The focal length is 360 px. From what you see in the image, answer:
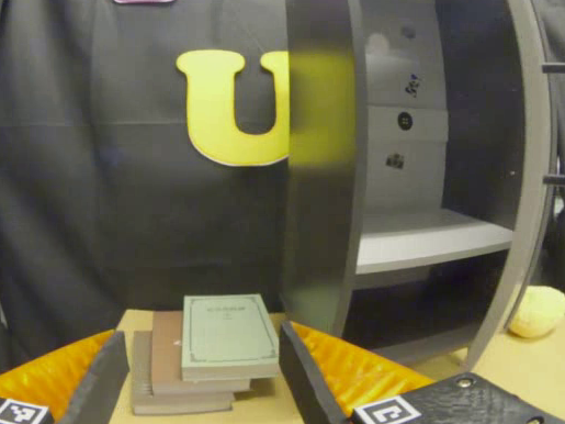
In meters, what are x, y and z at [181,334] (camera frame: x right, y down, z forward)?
(-0.189, 0.290, 0.657)

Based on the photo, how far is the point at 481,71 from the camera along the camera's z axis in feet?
1.958

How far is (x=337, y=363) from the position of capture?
12.7 centimetres

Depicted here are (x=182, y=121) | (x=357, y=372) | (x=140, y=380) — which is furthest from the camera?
(x=182, y=121)

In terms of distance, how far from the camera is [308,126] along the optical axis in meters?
0.575

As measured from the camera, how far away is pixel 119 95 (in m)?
0.735

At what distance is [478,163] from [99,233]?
2.967ft

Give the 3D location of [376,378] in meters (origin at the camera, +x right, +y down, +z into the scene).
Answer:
(0.038, 0.070, 0.113)

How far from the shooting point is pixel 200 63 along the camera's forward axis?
30.18 inches

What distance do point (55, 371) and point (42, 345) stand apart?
1000 mm

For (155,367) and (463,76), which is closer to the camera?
(155,367)

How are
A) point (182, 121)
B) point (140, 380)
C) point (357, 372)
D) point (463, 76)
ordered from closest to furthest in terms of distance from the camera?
point (357, 372)
point (140, 380)
point (463, 76)
point (182, 121)

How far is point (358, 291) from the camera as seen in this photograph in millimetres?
781

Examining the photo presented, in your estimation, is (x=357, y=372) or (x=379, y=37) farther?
(x=379, y=37)

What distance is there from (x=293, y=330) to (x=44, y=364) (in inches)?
4.27

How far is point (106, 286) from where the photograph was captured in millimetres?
834

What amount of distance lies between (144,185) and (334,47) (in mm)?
575

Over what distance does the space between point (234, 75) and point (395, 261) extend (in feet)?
2.043

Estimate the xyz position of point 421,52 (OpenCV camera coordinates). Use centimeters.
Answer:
(35.2, -39.9, 70.3)

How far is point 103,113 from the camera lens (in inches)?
28.88

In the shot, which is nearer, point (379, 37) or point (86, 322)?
point (379, 37)

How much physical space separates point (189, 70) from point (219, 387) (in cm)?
78.6

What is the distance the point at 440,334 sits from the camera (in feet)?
1.945
